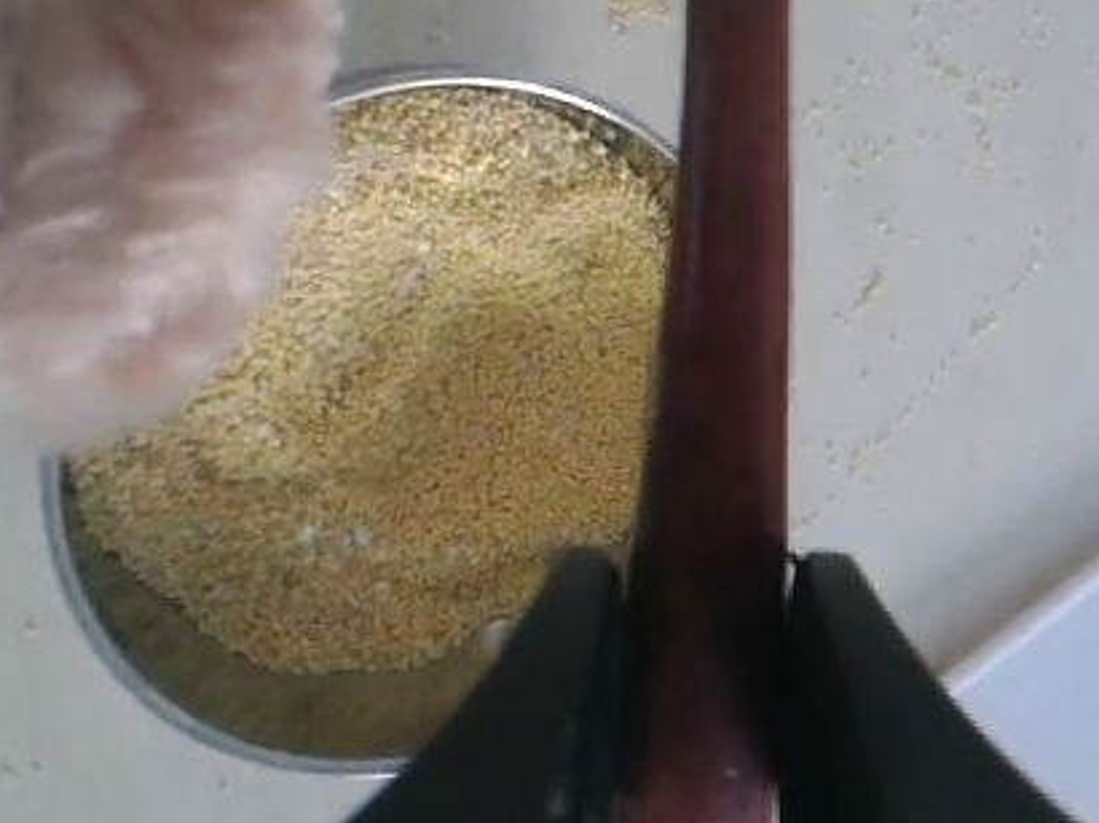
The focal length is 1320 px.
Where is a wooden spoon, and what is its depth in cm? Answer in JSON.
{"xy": [706, 588], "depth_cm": 10.5}
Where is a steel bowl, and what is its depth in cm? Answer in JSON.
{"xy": [349, 722], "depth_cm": 26.4}
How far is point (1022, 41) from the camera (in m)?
0.379
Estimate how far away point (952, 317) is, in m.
0.392
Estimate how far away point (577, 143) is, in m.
0.266
